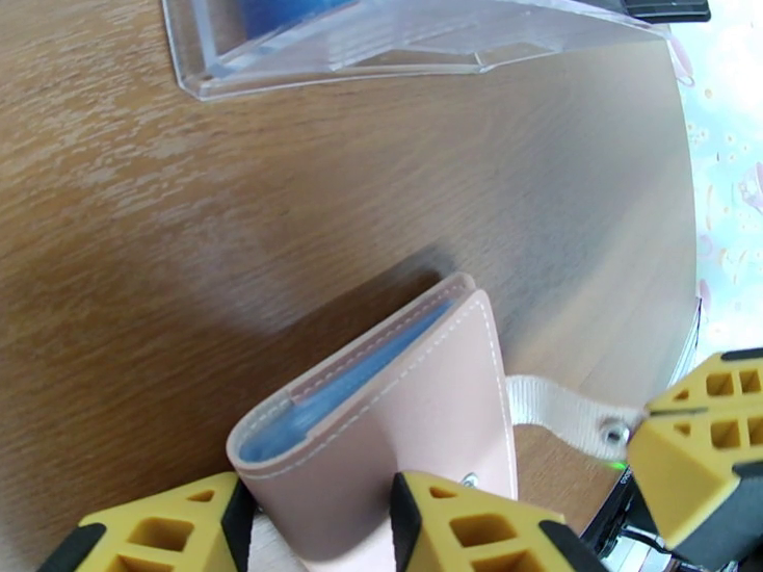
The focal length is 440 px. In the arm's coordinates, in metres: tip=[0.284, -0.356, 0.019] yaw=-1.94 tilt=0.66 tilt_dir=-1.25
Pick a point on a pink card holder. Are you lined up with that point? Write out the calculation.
Pink card holder: at (412, 397)
Going straight down, the gripper lands at: (338, 481)
Offset right in the image: about 0.013 m
Offset up in the image: about 0.021 m
Image right, in the arm's axes = (cos(yaw), sin(yaw)) = (cos(-1.94), sin(-1.94)) = (-0.361, -0.933)
Image up, in the arm's axes = (-sin(yaw), cos(yaw)) = (0.933, -0.361)
Move = offset right * image right + offset up * image up = 0.013 * (-0.361, -0.933) + 0.021 * (0.933, -0.361) = (0.015, -0.020) m
New position = tip + move = (0.284, -0.356) + (0.015, -0.020) = (0.299, -0.376) m
Distance to move = sqrt(0.015^2 + (-0.020)^2) = 0.025 m
Lined up (within 0.02 m)? 0.025 >= 0.02, so no
